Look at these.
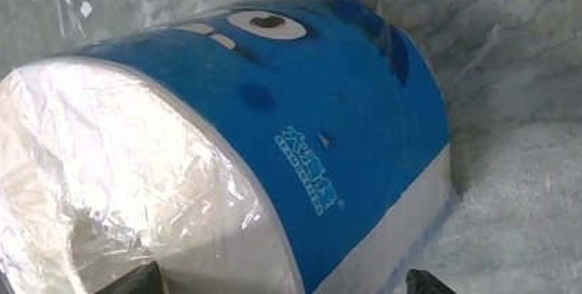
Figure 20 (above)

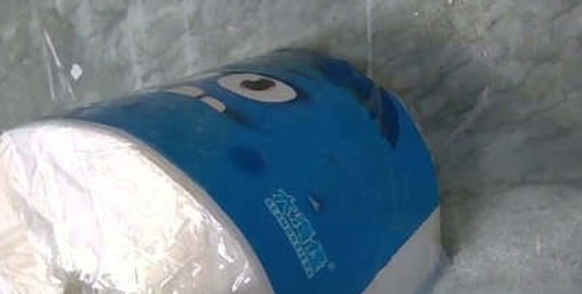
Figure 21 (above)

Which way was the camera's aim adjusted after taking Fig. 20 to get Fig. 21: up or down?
up
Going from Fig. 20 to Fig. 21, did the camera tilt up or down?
up
